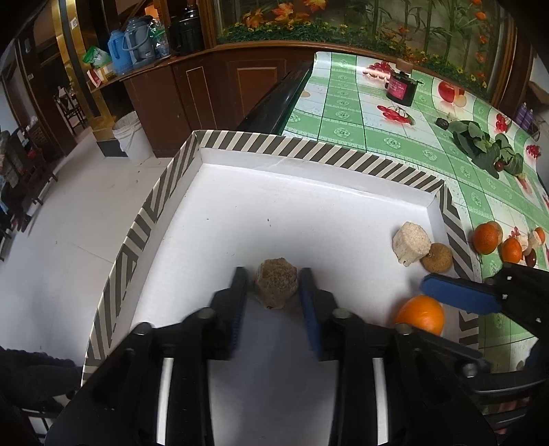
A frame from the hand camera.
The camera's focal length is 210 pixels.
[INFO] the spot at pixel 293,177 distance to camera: 0.173 meters
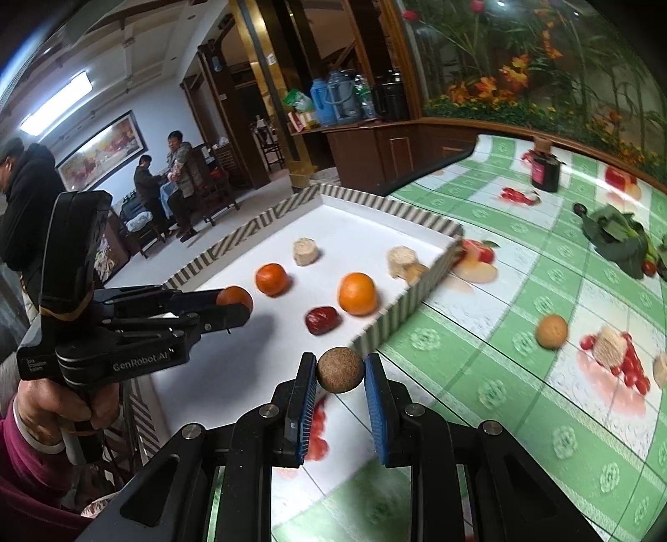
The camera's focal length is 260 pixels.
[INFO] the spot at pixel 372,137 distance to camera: 1.204 meters
